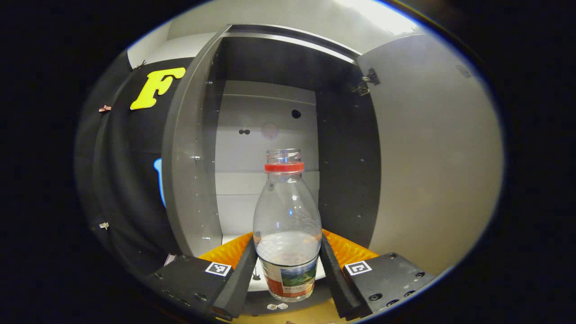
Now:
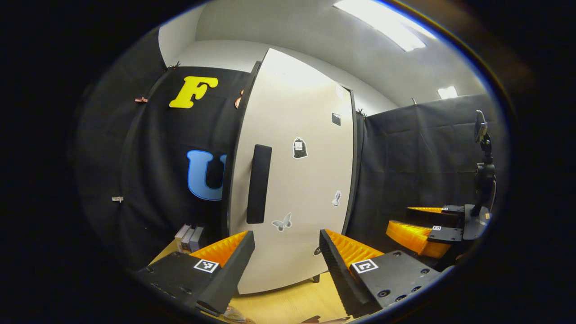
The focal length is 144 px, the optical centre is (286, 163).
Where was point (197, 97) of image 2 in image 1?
[160, 92]
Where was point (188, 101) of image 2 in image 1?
[151, 99]
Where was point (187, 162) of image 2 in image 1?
[156, 174]
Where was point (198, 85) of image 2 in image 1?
[162, 79]
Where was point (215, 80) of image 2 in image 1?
[182, 70]
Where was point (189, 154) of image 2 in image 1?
[155, 164]
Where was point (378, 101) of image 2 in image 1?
hidden
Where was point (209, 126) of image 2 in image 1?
hidden
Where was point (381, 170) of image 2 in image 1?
hidden
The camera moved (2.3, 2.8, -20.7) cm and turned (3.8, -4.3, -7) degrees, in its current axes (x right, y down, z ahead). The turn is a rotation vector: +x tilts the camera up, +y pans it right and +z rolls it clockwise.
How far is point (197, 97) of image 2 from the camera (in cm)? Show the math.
Match in image 1: (160, 92)
Lens distortion: too large to triangulate
Estimated depth ≈ 71.1 cm
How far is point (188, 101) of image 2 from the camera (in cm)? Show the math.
Match in image 1: (151, 99)
Lens distortion: too large to triangulate
Estimated depth ≈ 69.0 cm
